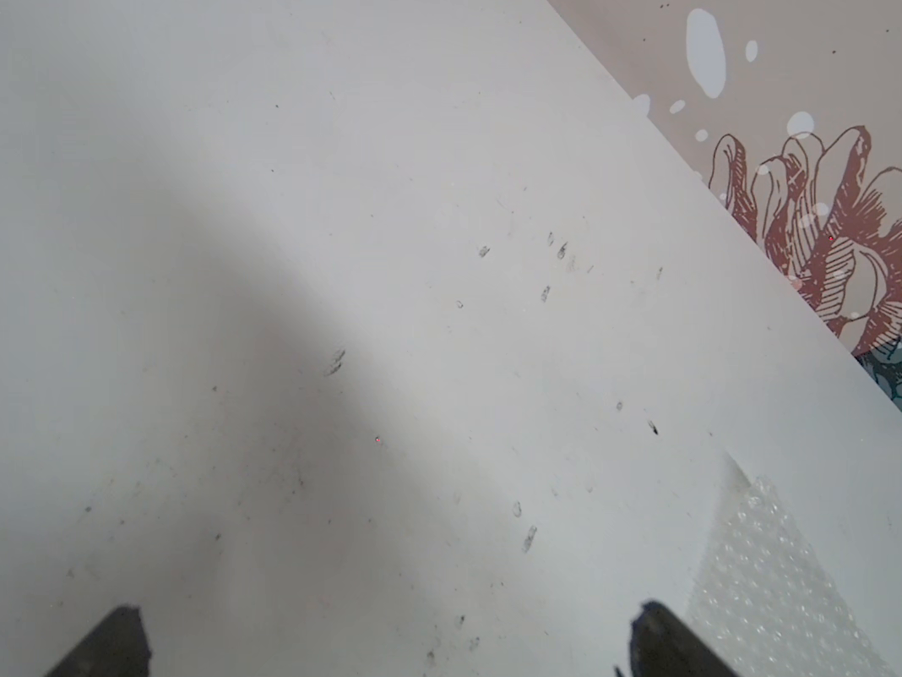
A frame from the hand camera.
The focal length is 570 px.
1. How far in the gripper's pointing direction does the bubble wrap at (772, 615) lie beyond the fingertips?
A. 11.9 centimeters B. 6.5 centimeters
A. 11.9 centimeters
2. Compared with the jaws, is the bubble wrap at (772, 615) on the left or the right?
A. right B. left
A. right
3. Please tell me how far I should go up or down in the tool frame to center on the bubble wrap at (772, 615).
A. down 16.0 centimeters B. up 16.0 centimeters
A. down 16.0 centimeters
